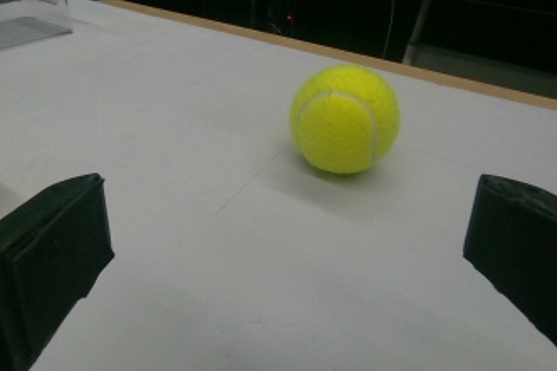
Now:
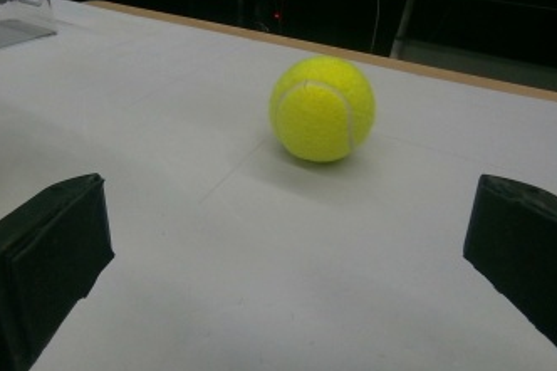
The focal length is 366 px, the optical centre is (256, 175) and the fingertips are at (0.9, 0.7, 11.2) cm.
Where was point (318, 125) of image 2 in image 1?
[342, 136]
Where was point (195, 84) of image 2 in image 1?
[211, 88]
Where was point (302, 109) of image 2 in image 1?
[325, 120]
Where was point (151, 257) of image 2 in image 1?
[163, 265]
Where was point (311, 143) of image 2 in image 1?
[333, 155]
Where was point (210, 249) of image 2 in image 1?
[225, 260]
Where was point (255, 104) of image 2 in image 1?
[273, 111]
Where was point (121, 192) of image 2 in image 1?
[135, 199]
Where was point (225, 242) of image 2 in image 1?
[242, 254]
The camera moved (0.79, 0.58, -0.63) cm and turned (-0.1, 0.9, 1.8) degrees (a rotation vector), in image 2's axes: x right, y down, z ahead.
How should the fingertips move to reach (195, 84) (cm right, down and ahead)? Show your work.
Match in image 1: (211, 88)
Lens distortion: small
Without the rotation = (211, 88) rotated by (0.1, -0.9, -1.8) degrees = (202, 89)
Shift in x = 202 - 195 = 7 px, too small to triangulate
Depth ~ 33.8 cm
Right of the camera = (x - centre x) * depth / focal length = (195 - 256) * 33.8 / 366 = -5.6 cm
Down from the camera = (y - centre y) * depth / focal length = (84 - 175) * 33.8 / 366 = -8.4 cm
Offset = (right, down, depth) - fingertips = (-5.6, -8.4, 33.8) - (0.9, 0.7, 11.2) = (-6.5, -9.1, 22.6) cm
Would the fingertips close on that exact spot? no
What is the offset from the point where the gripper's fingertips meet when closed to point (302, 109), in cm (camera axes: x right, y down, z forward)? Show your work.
Match in image 1: (325, 120)
Lens distortion: small
Without the rotation = (325, 120) rotated by (0.1, -0.9, -1.8) degrees = (317, 117)
Shift in x = 317 - 302 = 15 px
Pixels from centre = 317 - 256 = 61 px
Depth = (focal length * move right - pixels from centre * move ahead) / shift = (366 * 0.79 - 61 * (-0.63)) / 15 = (289.14 - (-38.43)) / 15 = 327.57 / 15 = 21.8 cm
Right of the camera = (x - centre x) * depth / focal length = (302 - 256) * 21.8 / 366 = 2.7 cm
Down from the camera = (y - centre y) * depth / focal length = (109 - 175) * 21.8 / 366 = -3.9 cm
Offset = (right, down, depth) - fingertips = (2.7, -3.9, 21.8) - (0.9, 0.7, 11.2) = (1.8, -4.6, 10.6) cm
Would the fingertips close on that exact spot? no
